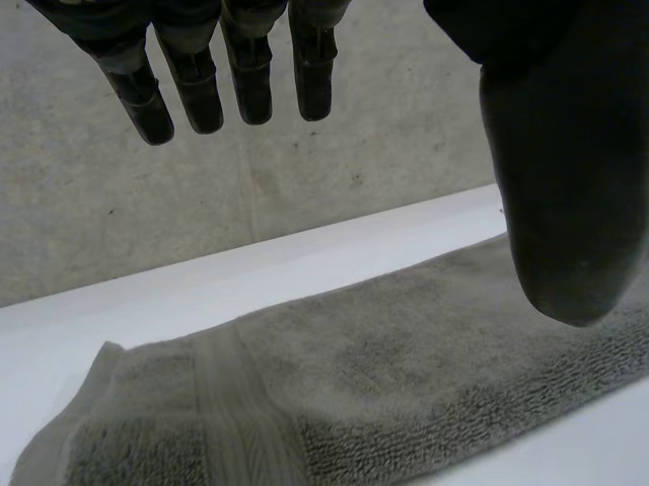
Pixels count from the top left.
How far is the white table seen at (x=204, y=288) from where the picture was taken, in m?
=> 0.481 metres.
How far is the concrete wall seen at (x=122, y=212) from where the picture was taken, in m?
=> 0.590 metres.
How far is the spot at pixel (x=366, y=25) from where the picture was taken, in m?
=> 0.712 metres.
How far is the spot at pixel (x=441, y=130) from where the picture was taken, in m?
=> 0.828 metres.
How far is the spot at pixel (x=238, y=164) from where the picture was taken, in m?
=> 0.654 metres.
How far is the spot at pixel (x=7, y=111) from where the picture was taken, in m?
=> 0.512 metres.
